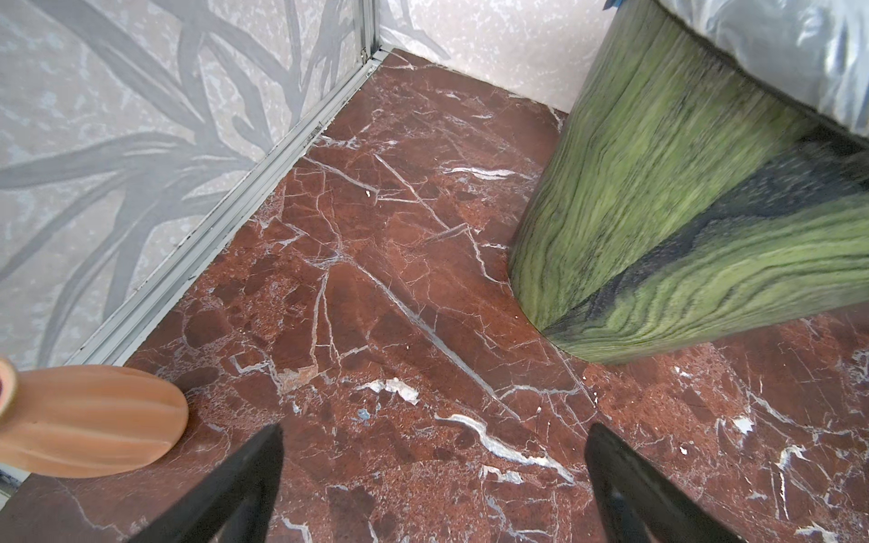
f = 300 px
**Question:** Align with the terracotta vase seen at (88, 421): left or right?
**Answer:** left

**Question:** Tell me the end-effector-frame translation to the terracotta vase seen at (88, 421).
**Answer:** left: 18.3 centimetres, then down: 5.3 centimetres, then forward: 5.2 centimetres

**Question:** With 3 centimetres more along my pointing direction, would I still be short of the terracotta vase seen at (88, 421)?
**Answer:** yep

